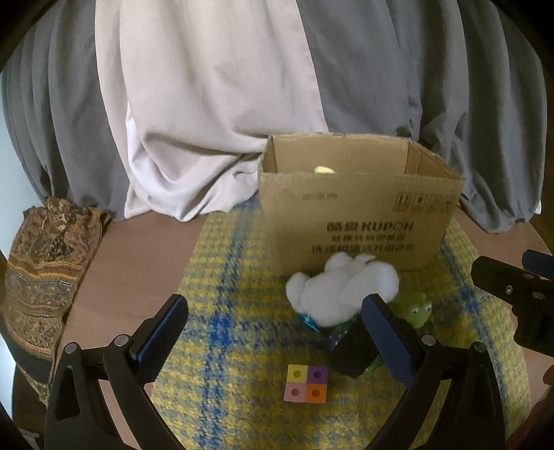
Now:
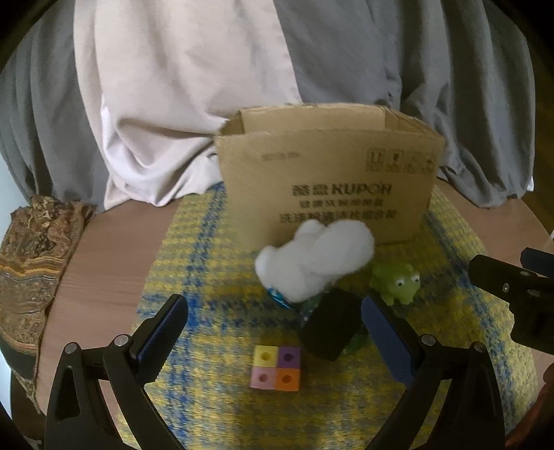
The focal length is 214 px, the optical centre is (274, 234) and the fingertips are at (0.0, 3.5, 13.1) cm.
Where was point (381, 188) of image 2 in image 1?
[404, 225]
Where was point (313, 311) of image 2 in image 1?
[342, 336]
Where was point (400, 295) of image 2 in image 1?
[414, 320]
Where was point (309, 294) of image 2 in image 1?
[339, 321]
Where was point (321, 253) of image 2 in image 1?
[350, 285]
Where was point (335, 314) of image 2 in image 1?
[361, 339]
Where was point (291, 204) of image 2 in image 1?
[323, 237]
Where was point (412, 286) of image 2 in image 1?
[425, 313]
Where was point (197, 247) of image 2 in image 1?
[227, 268]
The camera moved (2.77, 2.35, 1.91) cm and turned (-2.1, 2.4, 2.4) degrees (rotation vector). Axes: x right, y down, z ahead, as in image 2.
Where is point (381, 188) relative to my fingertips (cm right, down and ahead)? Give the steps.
Match in image 1: (404, 225)
Lens distortion: too large to triangulate
Depth by eye ≈ 19.4 cm
Right of the camera ≈ 10.8 cm
Down from the camera ≈ -4.8 cm
Offset = (right, down, depth) − fingertips = (10.8, -4.8, 19.4) − (0.0, 3.5, 13.1) = (10.8, -8.3, 6.3) cm
Between the fingers? no
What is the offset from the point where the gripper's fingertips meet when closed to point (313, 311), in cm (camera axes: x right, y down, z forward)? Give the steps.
Match in image 1: (342, 336)
Lens distortion: too large to triangulate
Depth by eye ≈ 15.2 cm
Right of the camera ≈ 2.9 cm
Down from the camera ≈ 5.8 cm
Offset = (right, down, depth) − fingertips = (2.9, 5.8, 15.2) − (0.0, 3.5, 13.1) = (2.9, 2.3, 2.1) cm
Between the fingers? no
